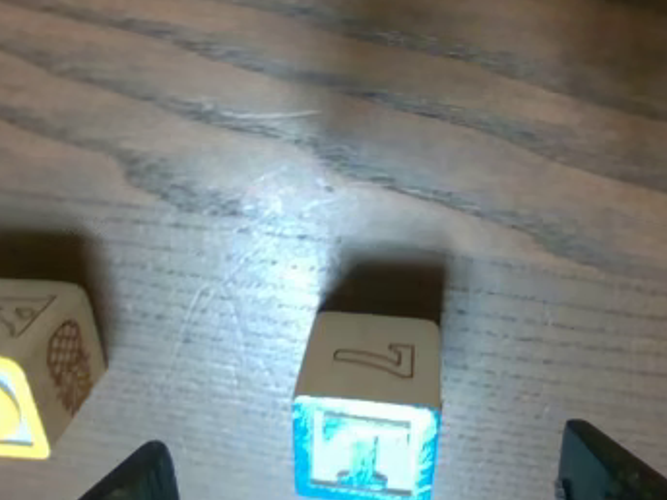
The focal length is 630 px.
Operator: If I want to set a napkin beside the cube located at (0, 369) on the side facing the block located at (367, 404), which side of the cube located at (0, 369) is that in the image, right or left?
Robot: right
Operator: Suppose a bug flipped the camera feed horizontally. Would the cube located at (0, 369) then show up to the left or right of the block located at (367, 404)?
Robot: right
